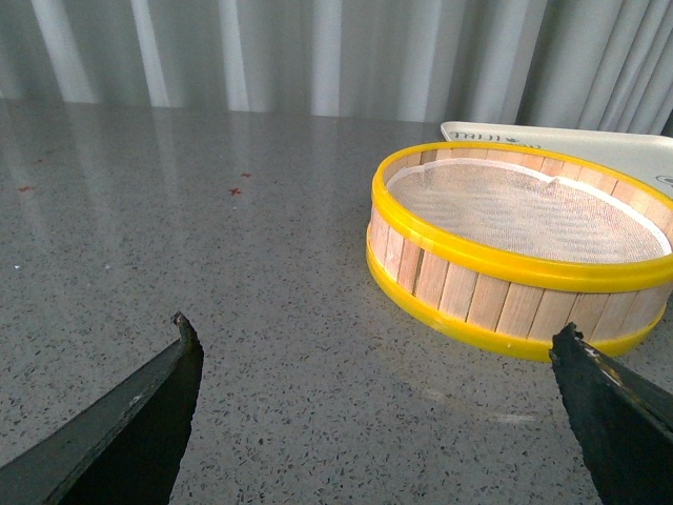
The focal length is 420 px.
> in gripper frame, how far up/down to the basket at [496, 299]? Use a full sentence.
For the arm to point straight at the basket at [496, 299], its up/down shift in the gripper frame is 6.8 cm down.
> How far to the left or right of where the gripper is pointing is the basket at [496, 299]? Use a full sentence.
Centering the tool tip on the basket at [496, 299] calls for a sideways translation of 8.2 cm right.
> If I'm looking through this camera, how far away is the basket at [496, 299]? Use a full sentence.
The basket at [496, 299] appears at a camera distance of 23.6 cm.
